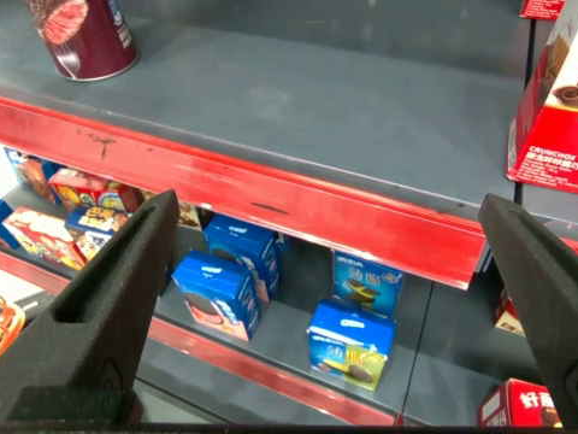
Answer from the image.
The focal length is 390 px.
The distance between the camera and the spot at pixel (296, 170) comes out to 0.248 metres.
Seen from the camera, the spot at pixel (400, 387) lies at a depth of 0.533 metres.
In this photo, of the spot at pixel (359, 236) and the spot at pixel (129, 97), the more distant one is the spot at pixel (129, 97).
Judging by eye, the spot at pixel (281, 345) is 0.593 metres from the camera.
The z-distance from the camera to the spot at pixel (301, 381) is 0.563 metres.
Judging by eye, the spot at pixel (453, 371) is 0.537 metres from the camera.
The spot at pixel (453, 371) and the spot at pixel (359, 236) are 0.406 metres apart.
